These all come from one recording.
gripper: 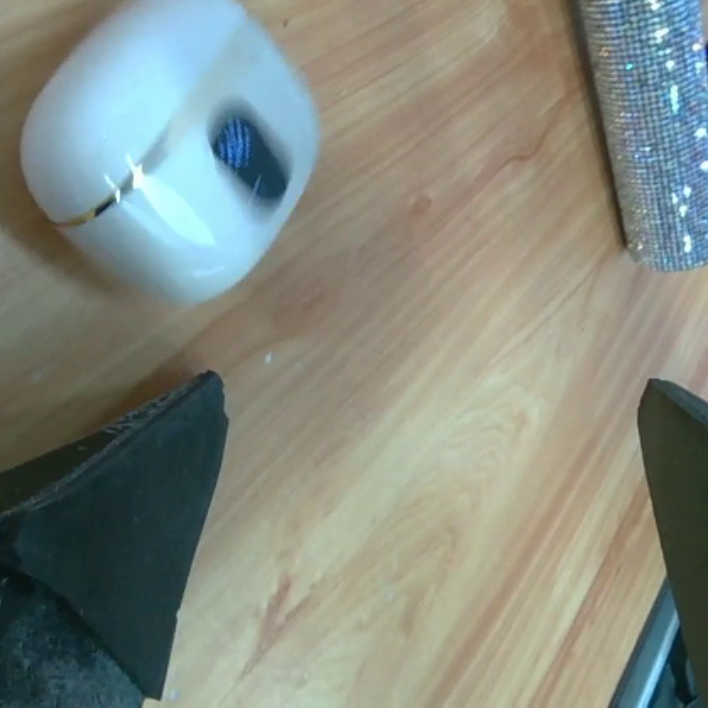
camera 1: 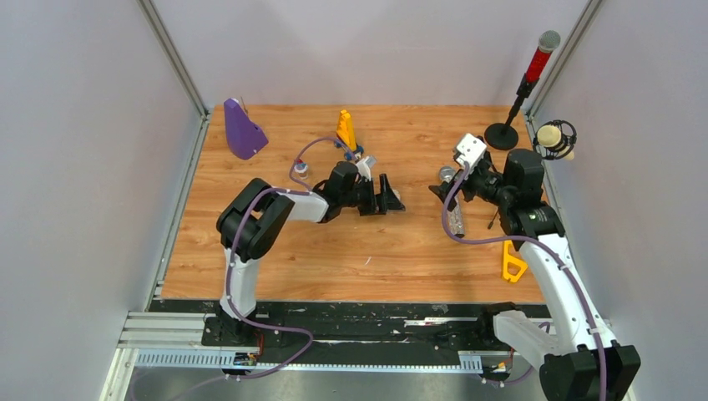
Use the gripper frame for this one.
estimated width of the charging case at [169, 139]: 4.9 cm.
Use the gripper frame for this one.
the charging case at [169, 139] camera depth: 11.3 cm.
